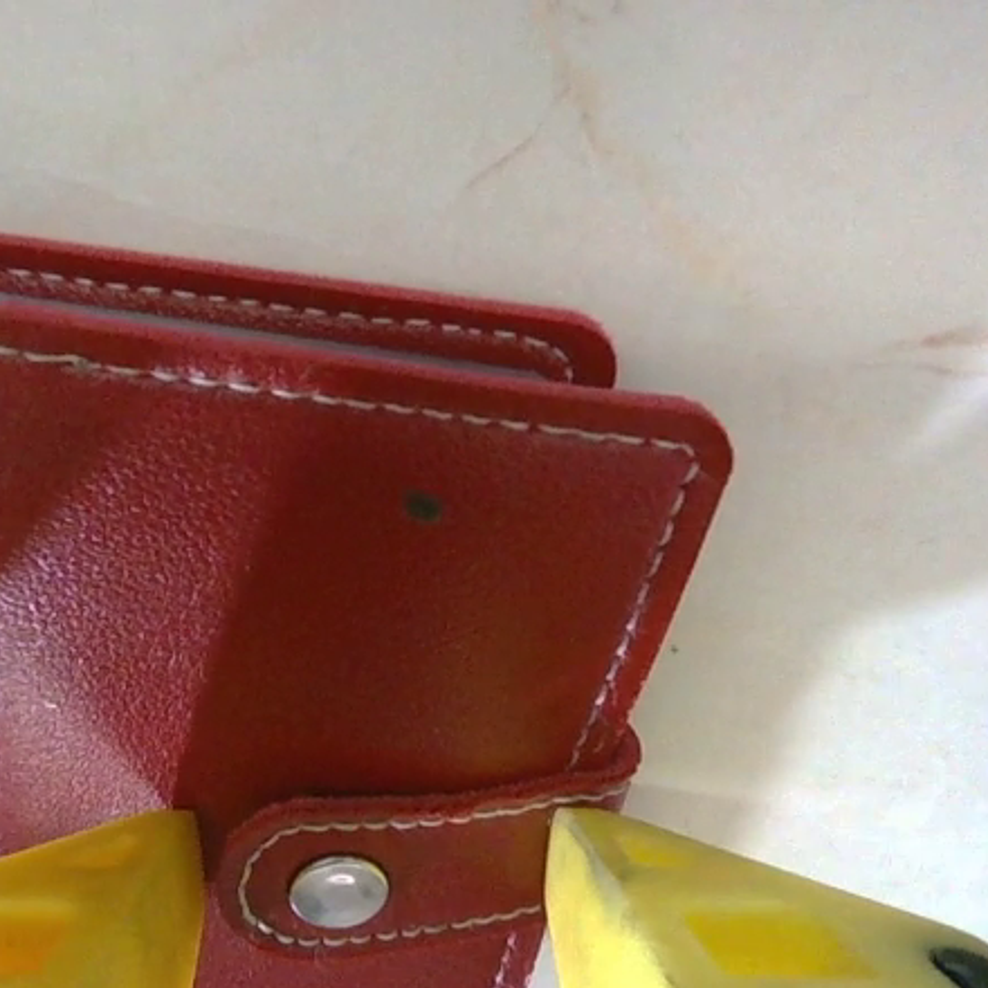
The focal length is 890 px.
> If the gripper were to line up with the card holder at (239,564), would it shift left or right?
left
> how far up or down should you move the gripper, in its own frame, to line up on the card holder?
up by 0.037 m
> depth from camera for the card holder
0.073 m
